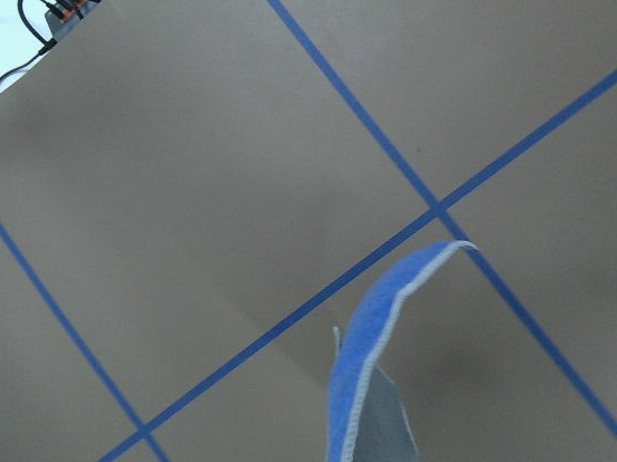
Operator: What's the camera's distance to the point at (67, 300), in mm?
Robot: 571 mm
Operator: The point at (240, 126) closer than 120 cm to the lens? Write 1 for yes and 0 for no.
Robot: 1
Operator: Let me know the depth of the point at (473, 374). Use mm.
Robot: 498 mm
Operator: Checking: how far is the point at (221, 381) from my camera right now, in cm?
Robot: 54.1 cm
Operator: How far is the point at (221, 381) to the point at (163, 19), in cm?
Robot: 39.0 cm
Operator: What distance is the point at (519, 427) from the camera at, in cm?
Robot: 49.1 cm
